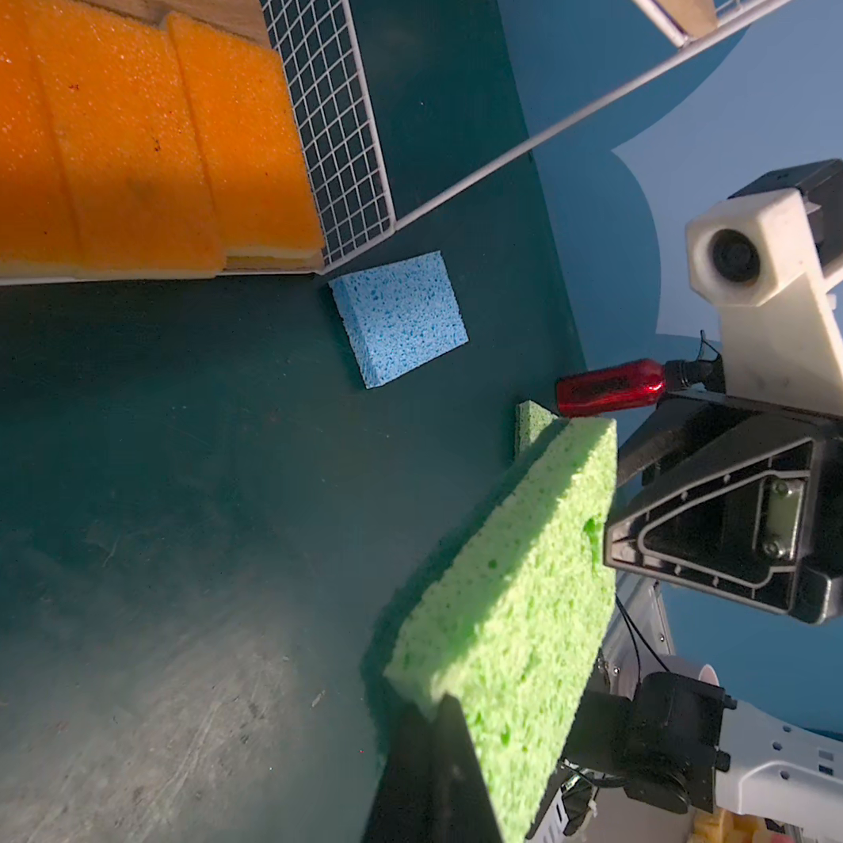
Listing them right to left as the camera sees them, which should I name first, the orange sponge seen at (146, 223) or the blue sponge seen at (400, 313)? the blue sponge
If rows were numbered upward starting from the bottom edge, which of the orange sponge seen at (146, 223) or the green sponge seen at (500, 636) would be in a higher-numbered row? the orange sponge
Which direction, left or right, would a camera pan that heads away from the orange sponge seen at (146, 223)? right
Taking the top-left corner as the origin, which would have the minimum y pixel coordinate, the green sponge seen at (500, 636) or the orange sponge seen at (146, 223)? the orange sponge
